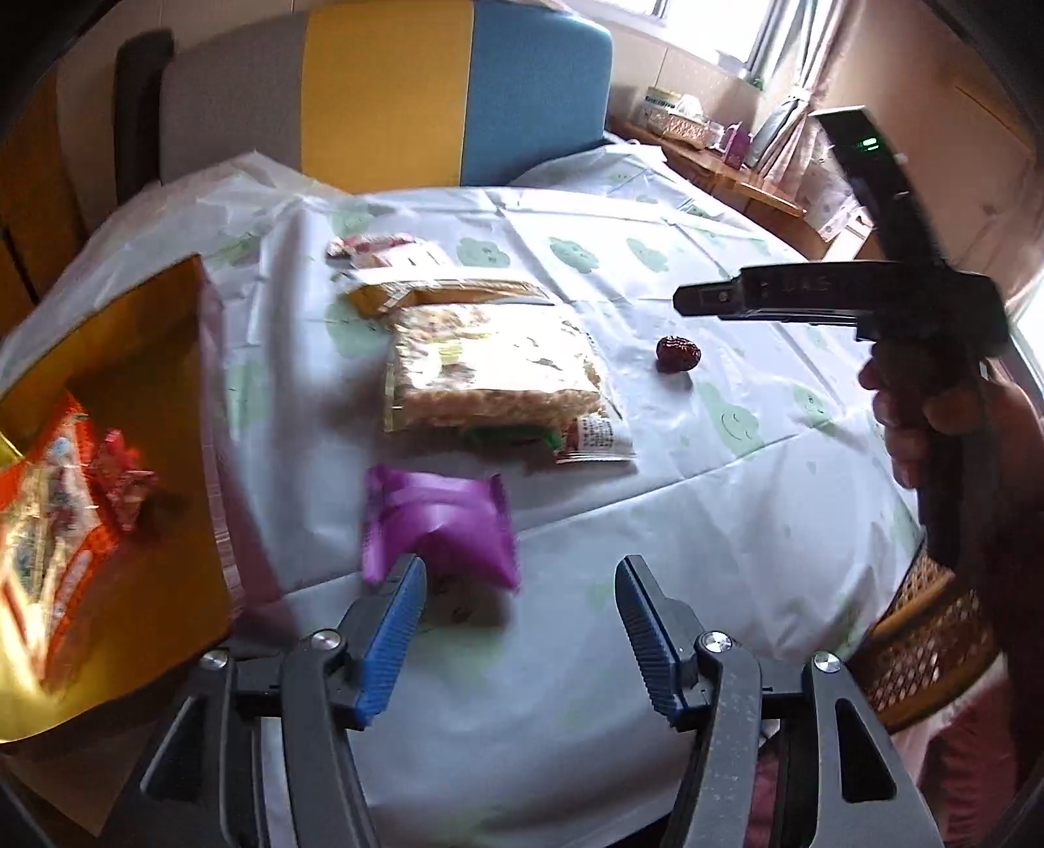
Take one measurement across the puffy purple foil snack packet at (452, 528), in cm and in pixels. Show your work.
Real size: about 6.2 cm
Opposite edges: (364, 524), (513, 531)
Apparent size = sqrt((513 - 364)^2 + (531 - 524)^2) = 149 px
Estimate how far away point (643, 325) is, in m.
0.302
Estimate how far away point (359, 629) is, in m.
0.079
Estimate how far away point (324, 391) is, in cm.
20.4
